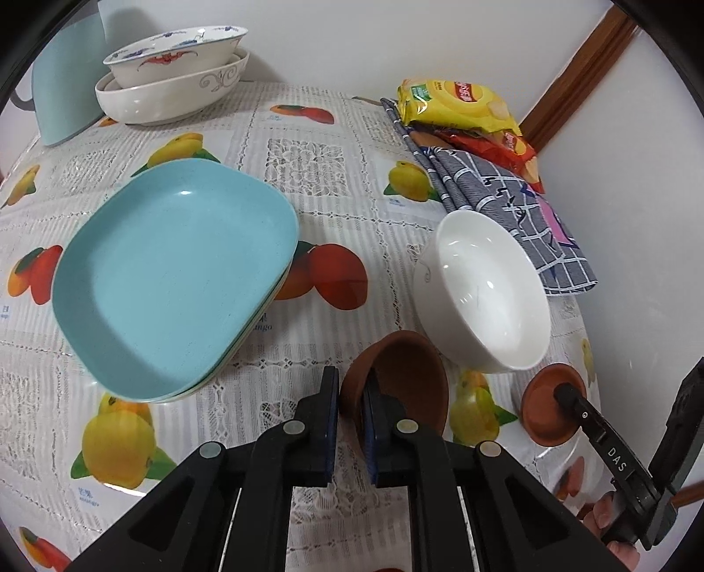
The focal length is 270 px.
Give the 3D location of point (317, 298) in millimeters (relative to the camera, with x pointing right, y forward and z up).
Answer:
(-20, 178, 5)

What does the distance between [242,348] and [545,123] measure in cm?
70.2

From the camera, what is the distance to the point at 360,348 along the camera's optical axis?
174 mm

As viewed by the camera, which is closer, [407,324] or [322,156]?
[407,324]

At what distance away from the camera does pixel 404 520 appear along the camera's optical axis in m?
0.131

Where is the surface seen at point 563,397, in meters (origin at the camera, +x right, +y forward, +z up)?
(0.187, 0.169, -0.079)

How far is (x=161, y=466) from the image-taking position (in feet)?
0.335

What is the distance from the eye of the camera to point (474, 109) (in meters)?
0.275

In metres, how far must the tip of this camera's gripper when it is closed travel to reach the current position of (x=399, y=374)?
0.032

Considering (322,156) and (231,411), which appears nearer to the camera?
(231,411)

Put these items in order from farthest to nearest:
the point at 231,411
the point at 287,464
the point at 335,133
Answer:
the point at 335,133 > the point at 231,411 > the point at 287,464

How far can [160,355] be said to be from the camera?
0.389ft

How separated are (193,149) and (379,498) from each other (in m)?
0.312

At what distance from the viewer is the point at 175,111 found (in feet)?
0.589

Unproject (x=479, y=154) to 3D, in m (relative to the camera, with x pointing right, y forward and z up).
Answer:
(0.206, 0.339, 0.237)

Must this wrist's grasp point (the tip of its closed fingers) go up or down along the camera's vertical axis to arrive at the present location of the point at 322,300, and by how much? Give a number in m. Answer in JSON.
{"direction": "up", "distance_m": 0.038}

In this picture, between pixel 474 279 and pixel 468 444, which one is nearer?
pixel 468 444

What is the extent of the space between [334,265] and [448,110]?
294 millimetres

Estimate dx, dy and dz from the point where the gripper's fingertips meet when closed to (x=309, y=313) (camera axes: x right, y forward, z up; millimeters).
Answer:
(-24, 42, 30)

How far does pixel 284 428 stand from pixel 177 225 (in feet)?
0.494

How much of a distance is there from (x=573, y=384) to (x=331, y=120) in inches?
15.44

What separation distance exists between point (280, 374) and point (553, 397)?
0.226m

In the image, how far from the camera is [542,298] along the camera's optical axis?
181 mm

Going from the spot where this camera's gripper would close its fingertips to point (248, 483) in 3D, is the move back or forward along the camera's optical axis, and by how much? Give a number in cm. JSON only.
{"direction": "back", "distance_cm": 7.8}

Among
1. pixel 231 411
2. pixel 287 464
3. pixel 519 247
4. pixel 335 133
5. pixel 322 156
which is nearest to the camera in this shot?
pixel 287 464

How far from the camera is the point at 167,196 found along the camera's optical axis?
0.150 m

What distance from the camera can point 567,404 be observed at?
16.3 centimetres
